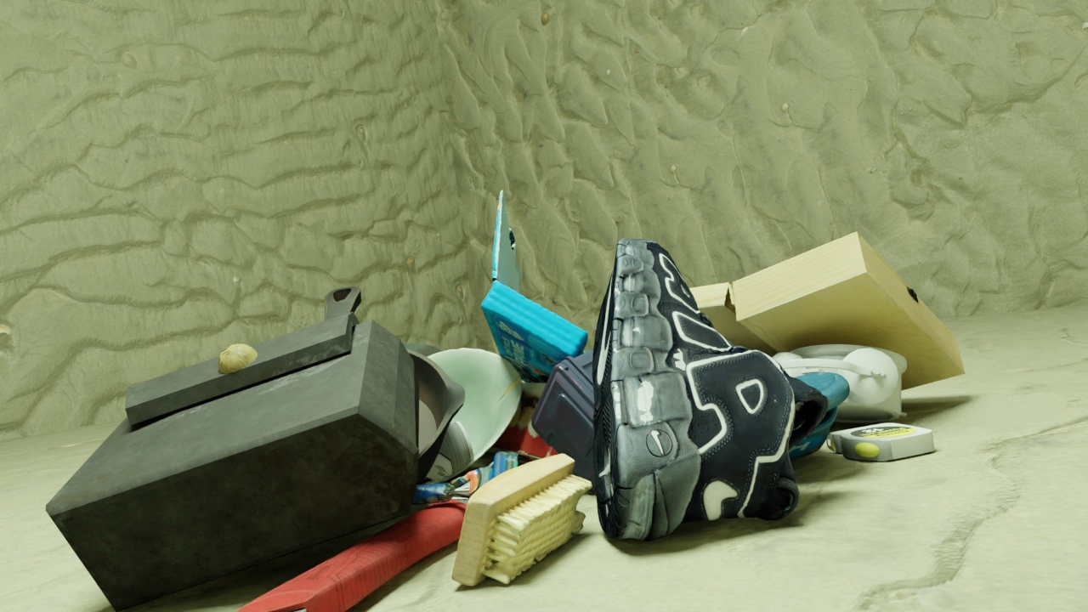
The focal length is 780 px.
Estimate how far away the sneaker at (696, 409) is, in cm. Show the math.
Opposite edges: (645, 239), (645, 541)
Real size parallel to the image plane: about 20.4 cm
Size in the image = 541 - 239 = 302 px
Distance from the camera = focal length * real size / size in the image = 780 * 20.4 / 302 = 52.7 cm
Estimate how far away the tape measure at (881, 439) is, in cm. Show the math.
Opposite edges: (830, 450), (933, 435)
Real size parallel to the image plane: about 8.2 cm
Size in the image = sqrt((933 - 830)^2 + (450 - 435)^2) = 104 px
Distance from the camera = focal length * real size / size in the image = 780 * 8.2 / 104 = 61.5 cm
